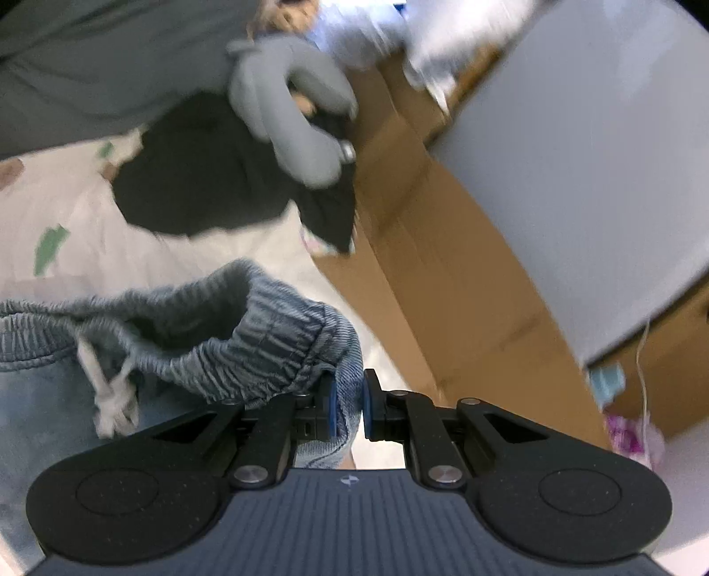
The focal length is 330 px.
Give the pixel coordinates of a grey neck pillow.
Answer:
(297, 129)

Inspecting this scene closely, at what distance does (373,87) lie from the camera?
1.749 feet

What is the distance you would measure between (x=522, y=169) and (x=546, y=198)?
5.9 cm

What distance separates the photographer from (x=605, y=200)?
13.00 inches

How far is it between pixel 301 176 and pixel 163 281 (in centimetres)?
25.2

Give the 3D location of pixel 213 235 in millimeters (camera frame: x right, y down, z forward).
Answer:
(-178, -99, 414)

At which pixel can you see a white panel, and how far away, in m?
[576, 177], 0.357 m

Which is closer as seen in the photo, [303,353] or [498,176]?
[303,353]

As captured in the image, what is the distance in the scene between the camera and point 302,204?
502 mm

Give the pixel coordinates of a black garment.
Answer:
(200,177)

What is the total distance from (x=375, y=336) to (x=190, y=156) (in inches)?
15.08

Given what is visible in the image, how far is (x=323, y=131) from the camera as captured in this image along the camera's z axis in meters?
0.56

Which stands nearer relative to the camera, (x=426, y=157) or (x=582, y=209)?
(x=582, y=209)

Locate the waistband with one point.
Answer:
(248, 337)

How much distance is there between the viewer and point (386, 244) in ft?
1.98

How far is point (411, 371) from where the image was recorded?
512 mm

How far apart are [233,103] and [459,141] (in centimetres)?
37.7

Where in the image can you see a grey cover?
(89, 67)

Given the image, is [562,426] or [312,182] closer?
[562,426]

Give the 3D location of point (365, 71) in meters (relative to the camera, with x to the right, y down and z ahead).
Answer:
(0.038, -0.468, 0.532)

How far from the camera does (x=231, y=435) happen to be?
0.07 m

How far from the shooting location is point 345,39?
470 mm
